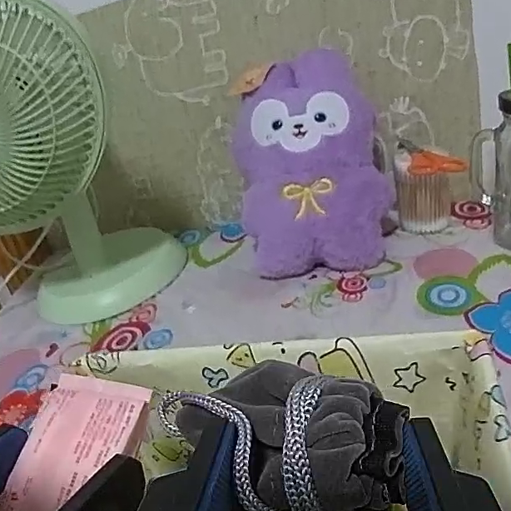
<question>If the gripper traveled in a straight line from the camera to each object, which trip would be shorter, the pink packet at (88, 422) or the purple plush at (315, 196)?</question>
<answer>The pink packet</answer>
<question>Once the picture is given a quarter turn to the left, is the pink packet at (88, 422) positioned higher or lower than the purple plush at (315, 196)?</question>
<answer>Lower</answer>
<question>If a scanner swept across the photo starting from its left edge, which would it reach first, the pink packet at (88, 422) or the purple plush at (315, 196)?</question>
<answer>The pink packet</answer>
